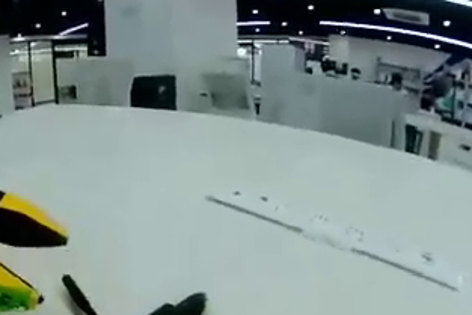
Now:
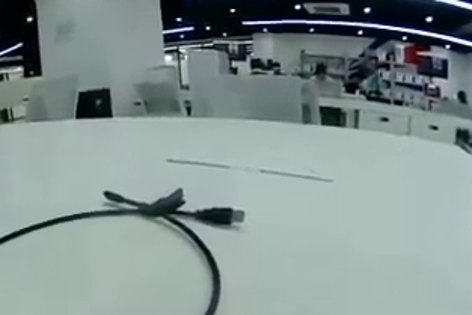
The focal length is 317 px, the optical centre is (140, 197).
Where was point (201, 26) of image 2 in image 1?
[277, 21]
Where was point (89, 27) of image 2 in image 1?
[157, 10]
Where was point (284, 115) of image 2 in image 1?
[368, 133]
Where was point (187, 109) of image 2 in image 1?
[256, 106]
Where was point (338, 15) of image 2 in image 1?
[417, 25]
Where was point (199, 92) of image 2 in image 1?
[271, 90]
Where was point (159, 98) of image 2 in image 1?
[227, 92]
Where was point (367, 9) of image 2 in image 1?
[446, 22]
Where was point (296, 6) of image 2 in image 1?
[375, 10]
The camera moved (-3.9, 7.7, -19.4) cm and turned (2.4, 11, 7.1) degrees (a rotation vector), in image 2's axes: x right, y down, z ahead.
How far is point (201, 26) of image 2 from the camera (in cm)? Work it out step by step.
Match in image 1: (277, 21)
Lens distortion: too large to triangulate
Depth by eye ≈ 548.4 cm
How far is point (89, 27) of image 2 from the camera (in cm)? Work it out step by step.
Match in image 1: (157, 10)
Lens distortion: too large to triangulate
Depth by eye ≈ 271.8 cm
